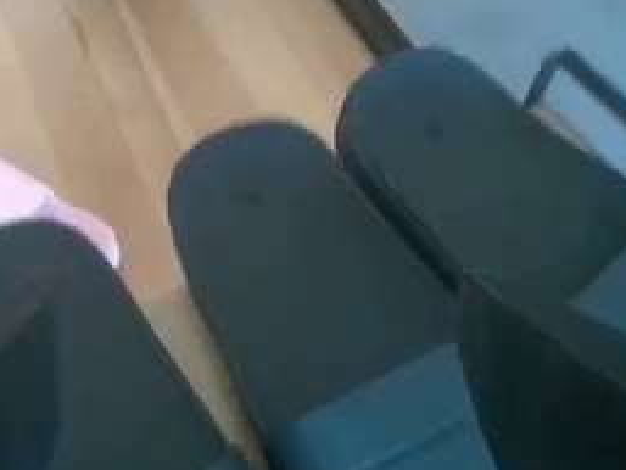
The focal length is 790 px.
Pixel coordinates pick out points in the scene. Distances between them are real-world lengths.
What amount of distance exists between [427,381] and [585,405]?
158 millimetres

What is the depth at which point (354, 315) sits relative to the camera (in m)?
0.28

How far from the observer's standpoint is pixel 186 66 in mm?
562

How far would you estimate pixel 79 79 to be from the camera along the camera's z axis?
0.55 m

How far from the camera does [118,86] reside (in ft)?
1.79

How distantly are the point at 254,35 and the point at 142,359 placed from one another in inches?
14.76

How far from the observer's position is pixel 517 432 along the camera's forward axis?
95 mm

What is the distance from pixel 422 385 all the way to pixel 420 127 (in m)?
0.13

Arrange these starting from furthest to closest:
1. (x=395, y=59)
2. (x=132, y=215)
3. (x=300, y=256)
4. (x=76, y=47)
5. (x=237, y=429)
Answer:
(x=76, y=47) > (x=132, y=215) > (x=395, y=59) > (x=300, y=256) > (x=237, y=429)

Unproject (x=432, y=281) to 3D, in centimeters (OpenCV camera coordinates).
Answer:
(4.1, 1.6, 29.2)

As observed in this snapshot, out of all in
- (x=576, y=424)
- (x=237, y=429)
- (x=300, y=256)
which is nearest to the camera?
(x=576, y=424)

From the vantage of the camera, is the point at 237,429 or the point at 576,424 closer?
the point at 576,424

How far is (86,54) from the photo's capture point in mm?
561

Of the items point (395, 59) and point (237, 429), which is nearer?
point (237, 429)

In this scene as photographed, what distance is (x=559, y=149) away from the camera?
0.33 metres

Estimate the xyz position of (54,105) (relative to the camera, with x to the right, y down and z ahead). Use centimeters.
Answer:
(-18.4, -9.2, 53.2)

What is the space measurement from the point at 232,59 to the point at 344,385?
359 millimetres

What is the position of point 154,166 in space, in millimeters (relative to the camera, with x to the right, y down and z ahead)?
(-107, -46, 514)

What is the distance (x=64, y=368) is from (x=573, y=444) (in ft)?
0.68

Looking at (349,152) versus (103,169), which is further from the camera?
(103,169)

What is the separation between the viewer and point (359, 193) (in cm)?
31.2

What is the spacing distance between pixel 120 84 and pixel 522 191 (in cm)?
33.0

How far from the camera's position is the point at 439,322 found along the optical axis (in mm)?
282
